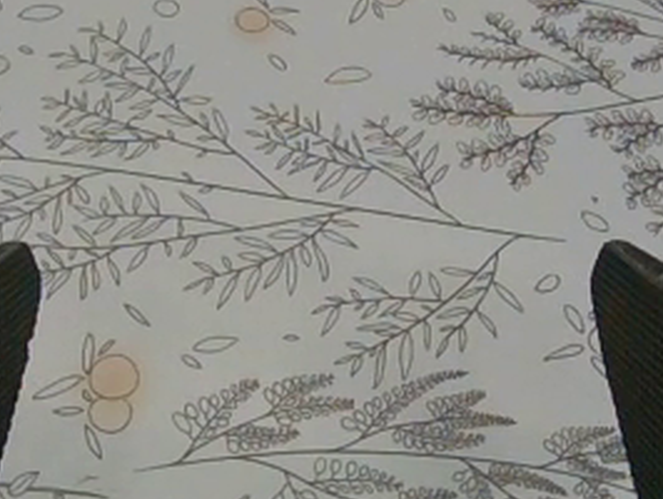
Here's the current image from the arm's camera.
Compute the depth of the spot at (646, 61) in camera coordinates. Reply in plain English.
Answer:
Somewhere near 25.0 centimetres.
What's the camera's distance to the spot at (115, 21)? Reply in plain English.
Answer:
That's 24.3 centimetres.
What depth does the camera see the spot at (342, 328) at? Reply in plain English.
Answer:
The spot at (342, 328) sits about 21.4 centimetres away.
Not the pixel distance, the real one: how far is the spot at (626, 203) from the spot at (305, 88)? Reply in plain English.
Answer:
8.2 centimetres
